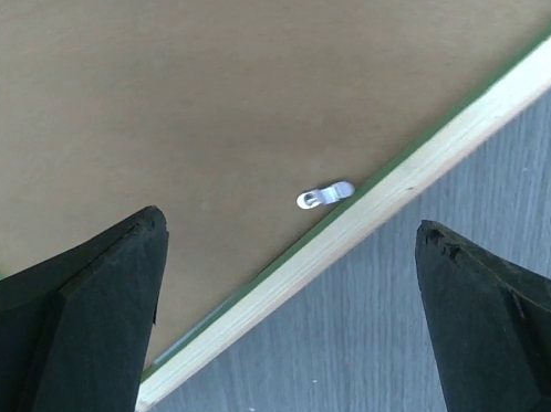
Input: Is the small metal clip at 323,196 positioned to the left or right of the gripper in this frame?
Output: For the small metal clip at 323,196, it's right.
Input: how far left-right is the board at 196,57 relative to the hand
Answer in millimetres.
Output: Best guess: 39 millimetres to the left.
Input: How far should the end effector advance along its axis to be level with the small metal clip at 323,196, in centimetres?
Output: 4.1 centimetres ahead.
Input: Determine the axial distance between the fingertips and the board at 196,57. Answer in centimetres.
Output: Approximately 7.5 centimetres.
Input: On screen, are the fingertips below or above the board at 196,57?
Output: The fingertips appear below the board at 196,57 in the photo.
